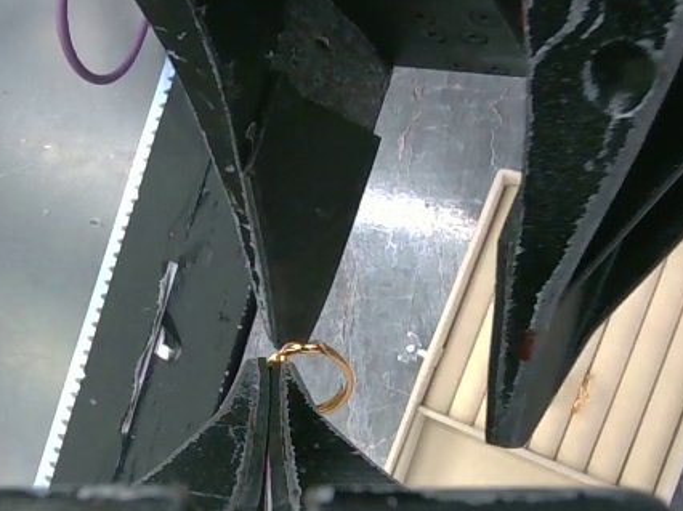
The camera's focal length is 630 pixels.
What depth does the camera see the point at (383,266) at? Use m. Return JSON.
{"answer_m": 0.404}
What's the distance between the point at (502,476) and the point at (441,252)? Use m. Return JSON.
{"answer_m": 0.136}
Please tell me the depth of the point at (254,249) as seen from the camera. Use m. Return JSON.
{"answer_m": 0.144}
